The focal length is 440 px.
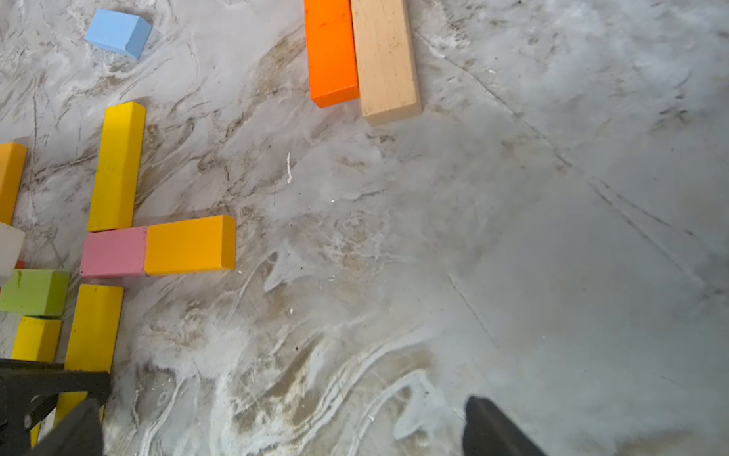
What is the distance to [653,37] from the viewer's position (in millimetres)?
213

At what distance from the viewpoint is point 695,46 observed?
20.8 cm

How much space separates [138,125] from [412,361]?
0.784 feet

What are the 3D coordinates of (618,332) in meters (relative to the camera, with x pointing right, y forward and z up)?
(0.096, 0.201, -0.036)

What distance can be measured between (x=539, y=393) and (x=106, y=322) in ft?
0.807

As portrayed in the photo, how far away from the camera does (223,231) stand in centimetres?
25.0

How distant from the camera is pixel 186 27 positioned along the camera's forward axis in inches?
12.21

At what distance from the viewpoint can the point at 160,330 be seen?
26.9 cm

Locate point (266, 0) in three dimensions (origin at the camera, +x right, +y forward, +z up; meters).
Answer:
(-0.069, 0.288, 0.149)

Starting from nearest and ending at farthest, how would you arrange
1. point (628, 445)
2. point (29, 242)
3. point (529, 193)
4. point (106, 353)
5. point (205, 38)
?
point (628, 445) < point (529, 193) < point (106, 353) < point (205, 38) < point (29, 242)

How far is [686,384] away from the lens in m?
0.192

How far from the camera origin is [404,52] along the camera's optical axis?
233 mm

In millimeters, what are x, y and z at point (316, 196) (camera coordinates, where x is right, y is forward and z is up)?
(-29, 251, 17)

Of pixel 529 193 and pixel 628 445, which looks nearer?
pixel 628 445

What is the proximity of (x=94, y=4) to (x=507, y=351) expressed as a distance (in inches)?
16.49

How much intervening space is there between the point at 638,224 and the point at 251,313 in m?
0.186

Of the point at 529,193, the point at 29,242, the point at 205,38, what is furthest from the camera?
the point at 29,242

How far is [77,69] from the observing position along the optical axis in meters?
0.346

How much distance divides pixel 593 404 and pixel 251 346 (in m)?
0.157

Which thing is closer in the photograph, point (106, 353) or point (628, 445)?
point (628, 445)

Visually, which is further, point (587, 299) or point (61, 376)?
point (61, 376)

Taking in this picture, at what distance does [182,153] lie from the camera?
28.9 cm

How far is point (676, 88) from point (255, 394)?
237 mm
